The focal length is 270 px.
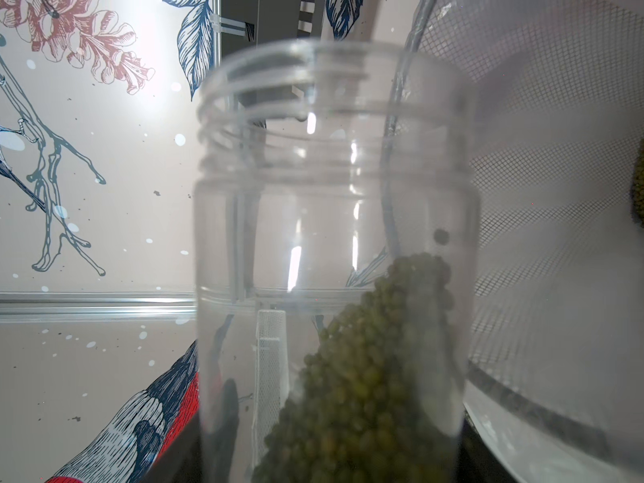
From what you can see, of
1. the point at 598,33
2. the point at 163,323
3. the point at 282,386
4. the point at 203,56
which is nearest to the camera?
the point at 282,386

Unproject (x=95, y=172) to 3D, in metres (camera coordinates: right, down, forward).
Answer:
(-0.357, -0.101, 0.419)

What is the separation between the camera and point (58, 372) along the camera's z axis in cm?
45.3

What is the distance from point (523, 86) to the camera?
206 mm

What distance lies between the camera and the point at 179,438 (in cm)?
6.6

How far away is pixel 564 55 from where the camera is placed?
0.634ft

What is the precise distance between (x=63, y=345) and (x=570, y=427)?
0.683 m

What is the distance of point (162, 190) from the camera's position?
454mm

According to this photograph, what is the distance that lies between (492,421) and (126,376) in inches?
22.12

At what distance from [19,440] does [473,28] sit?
0.690m

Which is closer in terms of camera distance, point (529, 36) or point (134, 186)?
point (529, 36)

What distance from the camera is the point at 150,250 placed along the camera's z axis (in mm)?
509

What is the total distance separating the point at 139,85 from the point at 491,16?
16.45 inches

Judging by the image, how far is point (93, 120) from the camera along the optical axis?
0.381 m

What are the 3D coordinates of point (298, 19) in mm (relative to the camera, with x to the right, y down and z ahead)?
(-21, -177, 227)

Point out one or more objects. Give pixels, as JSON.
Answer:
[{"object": "lidless jar", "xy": [331, 188]}]

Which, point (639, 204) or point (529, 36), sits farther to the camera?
point (639, 204)

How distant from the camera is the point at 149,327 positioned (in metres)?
0.540
